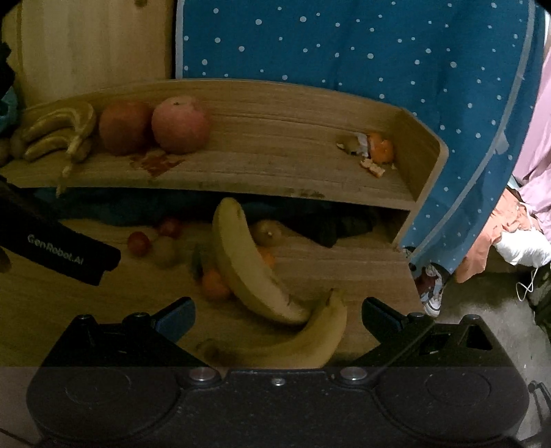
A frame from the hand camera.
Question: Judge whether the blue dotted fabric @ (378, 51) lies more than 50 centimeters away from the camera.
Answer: no

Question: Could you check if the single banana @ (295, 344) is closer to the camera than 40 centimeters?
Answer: yes

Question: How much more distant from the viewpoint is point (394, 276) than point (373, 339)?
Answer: approximately 5.3 centimeters

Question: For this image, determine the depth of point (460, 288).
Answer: approximately 116.1 centimeters

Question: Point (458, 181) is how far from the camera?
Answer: approximately 30.0 centimeters

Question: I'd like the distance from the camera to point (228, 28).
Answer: approximately 21.1 centimeters

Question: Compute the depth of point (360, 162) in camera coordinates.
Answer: approximately 27.8 centimeters

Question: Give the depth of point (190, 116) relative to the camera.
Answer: approximately 22.6 centimeters

